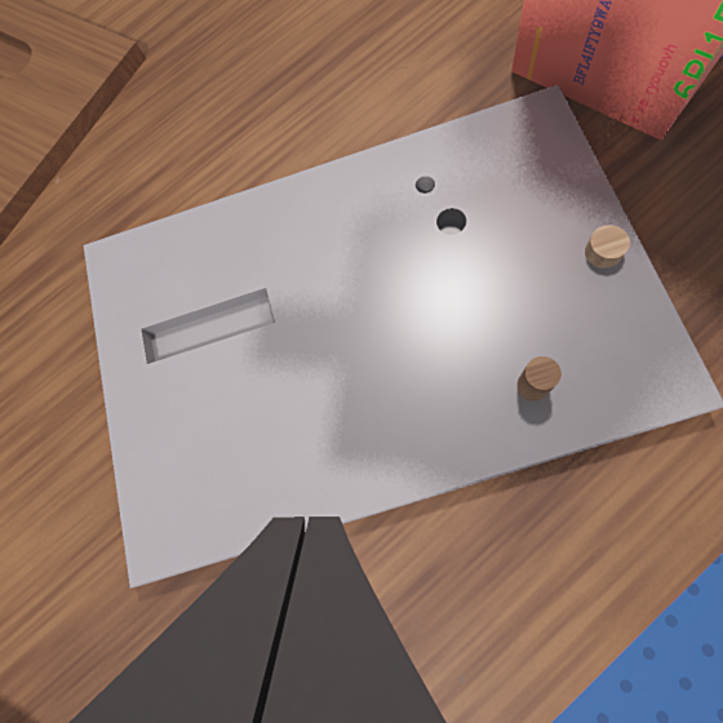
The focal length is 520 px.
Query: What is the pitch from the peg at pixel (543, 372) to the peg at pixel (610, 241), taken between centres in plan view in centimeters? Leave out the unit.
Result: 5.1
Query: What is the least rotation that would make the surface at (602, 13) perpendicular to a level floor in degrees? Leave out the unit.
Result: 0
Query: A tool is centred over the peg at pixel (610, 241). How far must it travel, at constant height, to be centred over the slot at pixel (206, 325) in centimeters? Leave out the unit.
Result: 13.5
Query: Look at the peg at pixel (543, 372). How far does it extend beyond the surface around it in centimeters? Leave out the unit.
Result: 1.5
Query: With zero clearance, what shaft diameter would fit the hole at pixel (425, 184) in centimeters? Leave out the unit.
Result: 0.7
